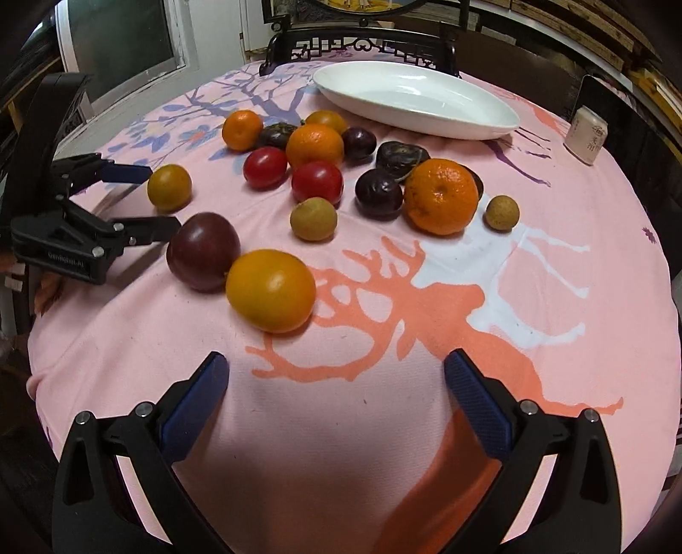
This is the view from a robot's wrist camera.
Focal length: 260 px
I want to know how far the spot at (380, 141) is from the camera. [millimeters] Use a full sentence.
The range from the camera to the spot at (380, 141) is 210 millimeters.
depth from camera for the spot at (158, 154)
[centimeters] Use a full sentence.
The depth of the spot at (158, 154) is 22.6 centimeters.
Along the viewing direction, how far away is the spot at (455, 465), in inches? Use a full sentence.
The distance between the lens and the spot at (455, 465) is 3.3 inches.
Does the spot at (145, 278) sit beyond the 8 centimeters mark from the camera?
yes
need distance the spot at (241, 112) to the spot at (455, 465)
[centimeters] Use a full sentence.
The distance separating the spot at (241, 112) and the spot at (455, 465) is roughly 28.4 centimeters.
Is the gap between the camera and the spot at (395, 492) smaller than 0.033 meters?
no
